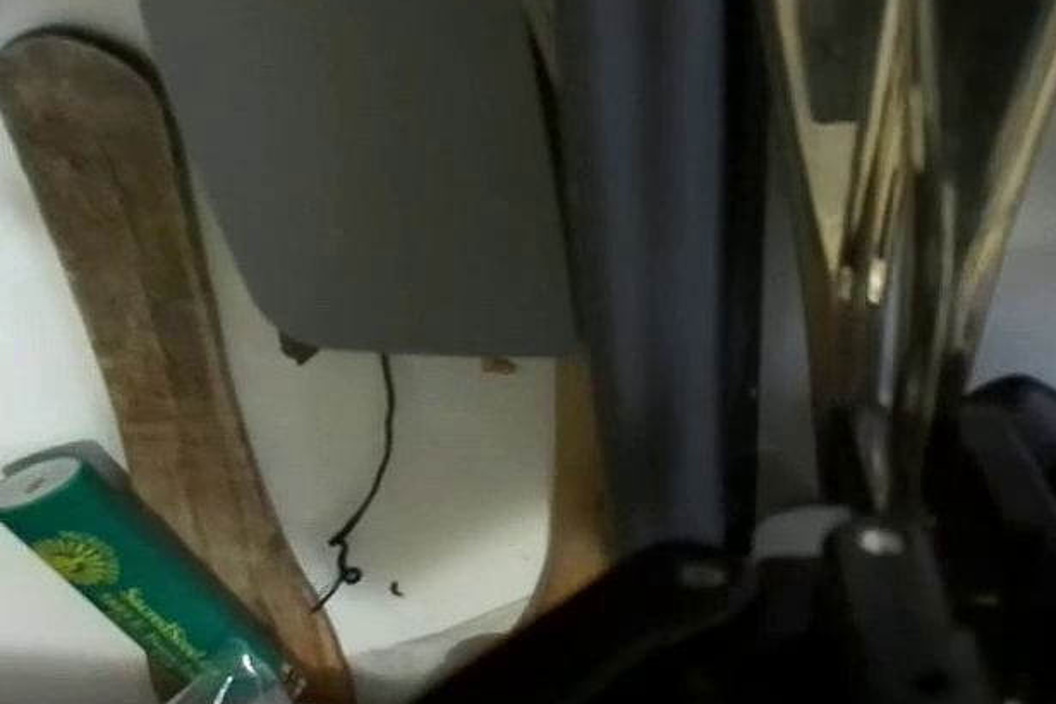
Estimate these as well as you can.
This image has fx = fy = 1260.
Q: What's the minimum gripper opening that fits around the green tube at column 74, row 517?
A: 2.2 cm.
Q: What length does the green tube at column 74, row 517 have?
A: 5.9 cm.
